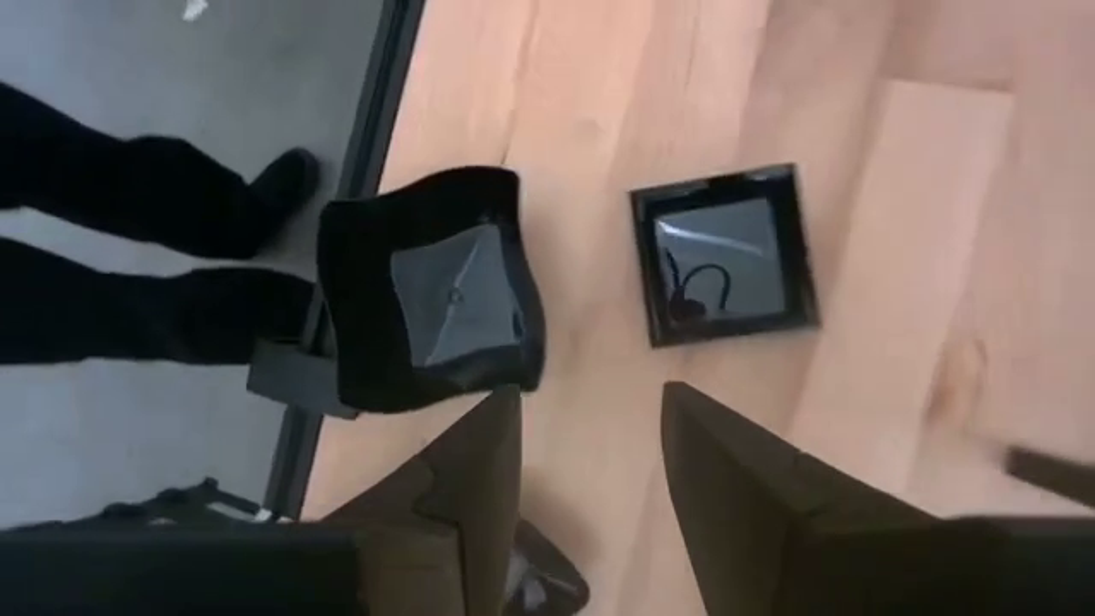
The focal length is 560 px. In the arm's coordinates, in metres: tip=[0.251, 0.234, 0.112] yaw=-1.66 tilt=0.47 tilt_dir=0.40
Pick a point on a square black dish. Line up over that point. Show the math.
Square black dish: at (724, 257)
Where the gripper would land: (639, 373)
Error right in the picture ≈ 0.033 m
Error up in the picture ≈ 0.045 m
Picture right, in the arm's axes = (cos(yaw), sin(yaw)) = (cos(-1.66), sin(-1.66)) = (-0.089, -0.996)
Picture up, in the arm's axes = (-sin(yaw), cos(yaw)) = (0.996, -0.089)
Move = error right × picture right + error up × picture up = 0.033 × (-0.089, -0.996) + 0.045 × (0.996, -0.089) = (0.042, -0.037) m
Goal = tip + move = (0.251, 0.234) + (0.042, -0.037) = (0.293, 0.197) m
Distance to move = √(0.042² + (-0.037)²) = 0.056 m
Already lined up (within 0.02 m)? 0.056 ≥ 0.02, so no
